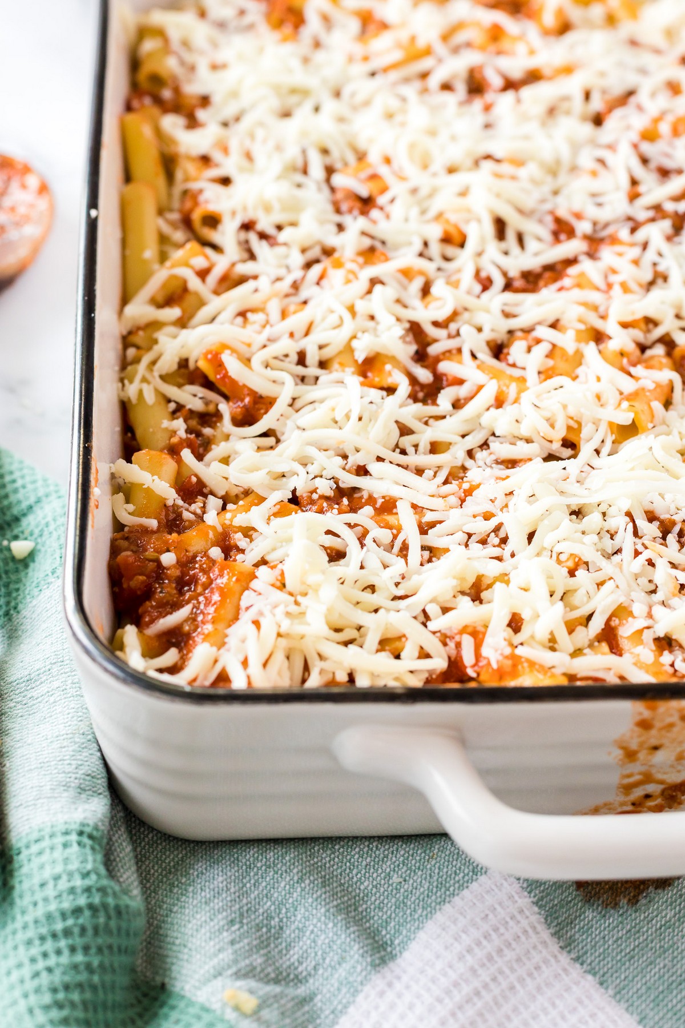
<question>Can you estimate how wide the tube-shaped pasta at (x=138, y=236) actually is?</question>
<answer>roughly 1 centimeter</answer>
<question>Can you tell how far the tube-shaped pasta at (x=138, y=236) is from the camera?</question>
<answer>roughly 53 centimeters</answer>
